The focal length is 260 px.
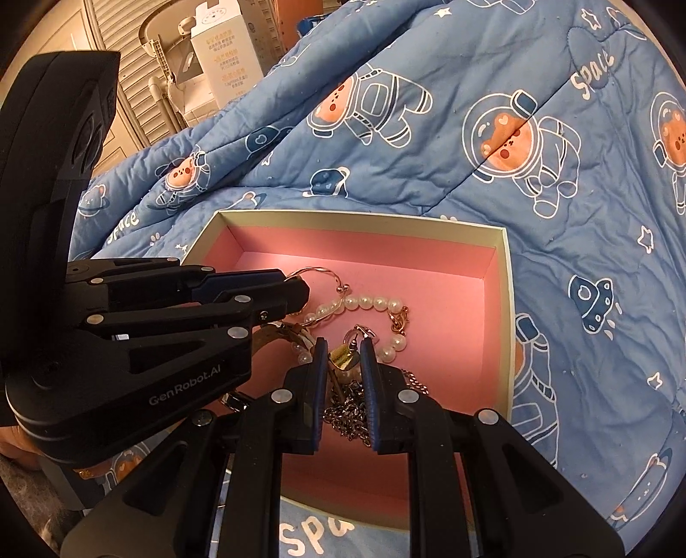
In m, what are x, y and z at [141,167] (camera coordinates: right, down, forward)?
(-0.257, -0.140, 0.242)

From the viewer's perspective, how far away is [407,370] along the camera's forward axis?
0.14m

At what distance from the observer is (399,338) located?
0.15 m

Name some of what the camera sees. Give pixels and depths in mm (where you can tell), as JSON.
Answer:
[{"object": "silver chain", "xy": [347, 413]}, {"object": "thin gold bangle", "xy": [317, 270]}, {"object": "slatted door", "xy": [124, 65]}, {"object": "open box", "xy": [359, 217], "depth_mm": 151}, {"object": "pearl bracelet", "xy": [368, 302]}, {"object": "gold charm earring", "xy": [343, 356], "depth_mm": 144}]

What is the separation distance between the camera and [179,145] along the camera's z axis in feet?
0.85

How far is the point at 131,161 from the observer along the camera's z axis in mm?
239

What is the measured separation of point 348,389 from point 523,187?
185 mm

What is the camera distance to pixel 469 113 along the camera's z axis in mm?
150

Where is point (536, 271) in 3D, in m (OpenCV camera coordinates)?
(0.141, -0.004, 0.154)

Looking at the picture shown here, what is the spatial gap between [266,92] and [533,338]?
307 mm

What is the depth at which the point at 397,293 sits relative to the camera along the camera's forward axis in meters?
0.17

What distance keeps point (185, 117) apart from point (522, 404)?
1.29m

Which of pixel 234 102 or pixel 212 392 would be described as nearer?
pixel 212 392

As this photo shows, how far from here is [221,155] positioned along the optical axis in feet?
0.79

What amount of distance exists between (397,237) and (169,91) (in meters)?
1.20

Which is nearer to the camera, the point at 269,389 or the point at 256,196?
the point at 269,389

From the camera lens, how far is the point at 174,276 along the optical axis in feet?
0.37
